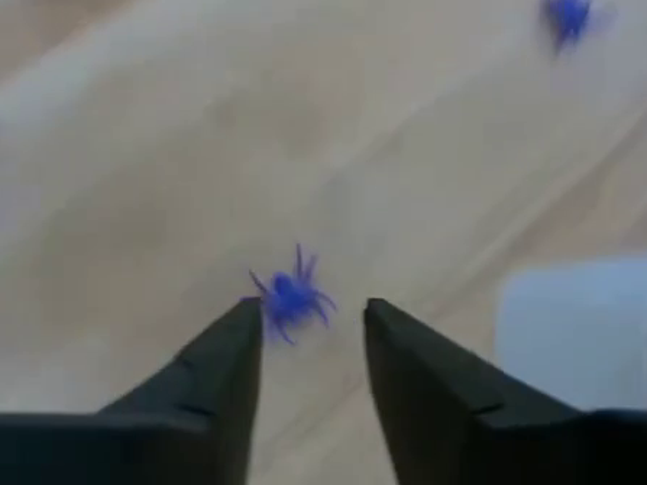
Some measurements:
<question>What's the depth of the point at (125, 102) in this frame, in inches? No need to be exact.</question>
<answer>6</answer>
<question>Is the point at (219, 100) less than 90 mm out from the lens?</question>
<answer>No.</answer>
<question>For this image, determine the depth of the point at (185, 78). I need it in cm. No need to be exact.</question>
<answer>15</answer>
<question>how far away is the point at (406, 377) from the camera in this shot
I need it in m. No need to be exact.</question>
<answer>0.08</answer>
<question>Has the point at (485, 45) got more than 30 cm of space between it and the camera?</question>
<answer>No.</answer>
